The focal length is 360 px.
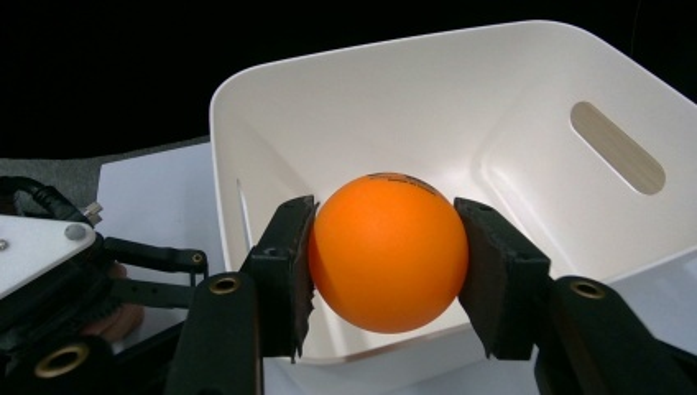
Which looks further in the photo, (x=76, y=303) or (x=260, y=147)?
(x=260, y=147)

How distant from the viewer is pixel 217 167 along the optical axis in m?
0.17

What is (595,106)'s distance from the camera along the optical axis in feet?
0.81

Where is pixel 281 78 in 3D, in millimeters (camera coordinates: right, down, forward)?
(-42, -75, 226)

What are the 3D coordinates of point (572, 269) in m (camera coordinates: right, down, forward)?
(0.179, 0.057, 0.282)

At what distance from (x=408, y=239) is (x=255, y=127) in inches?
7.83

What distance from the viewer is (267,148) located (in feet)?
0.86

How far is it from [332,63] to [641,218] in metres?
0.23

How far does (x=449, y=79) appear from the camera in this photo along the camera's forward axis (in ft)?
0.90

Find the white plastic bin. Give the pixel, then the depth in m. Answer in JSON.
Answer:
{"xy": [526, 106], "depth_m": 0.295}

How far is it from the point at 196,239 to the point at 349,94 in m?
0.18

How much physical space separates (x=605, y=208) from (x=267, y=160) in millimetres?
248

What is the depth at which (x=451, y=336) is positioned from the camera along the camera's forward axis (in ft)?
0.41

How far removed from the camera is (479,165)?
344 mm

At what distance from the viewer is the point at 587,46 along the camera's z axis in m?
0.24

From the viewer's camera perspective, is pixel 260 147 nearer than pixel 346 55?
No

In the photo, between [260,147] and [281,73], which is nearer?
[281,73]

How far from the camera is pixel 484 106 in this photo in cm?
30.3
